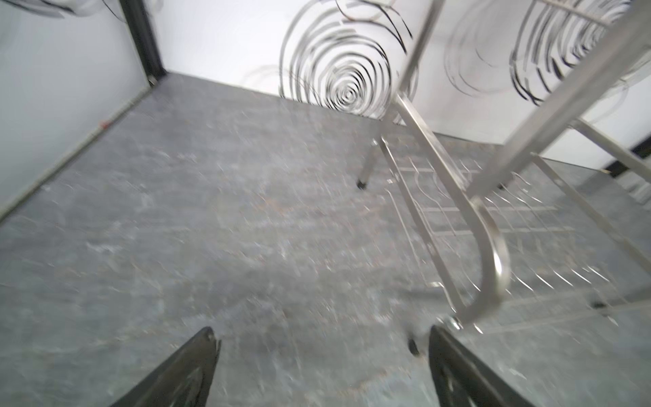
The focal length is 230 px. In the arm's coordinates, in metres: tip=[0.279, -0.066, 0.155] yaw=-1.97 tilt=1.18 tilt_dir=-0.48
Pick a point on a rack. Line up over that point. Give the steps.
Rack: at (534, 270)
Going straight down, the gripper lands at: (289, 380)
Error right in the image ≈ 0.361 m
Error up in the image ≈ 0.130 m
Image right, in the arm's axes = (cos(yaw), sin(yaw)) = (cos(-1.97), sin(-1.97)) = (-0.389, -0.921)
Image up, in the arm's axes = (-sin(yaw), cos(yaw)) = (0.921, -0.389)
Move = error right × image right + error up × image up = 0.361 × (-0.389, -0.921) + 0.130 × (0.921, -0.389) = (-0.021, -0.383) m
Goal = tip + move = (0.279, -0.066) + (-0.021, -0.383) = (0.258, -0.449) m
Length of the move = √((-0.021)² + (-0.383)²) = 0.384 m
Already lined up (within 0.02 m)? 0.384 ≥ 0.02, so no
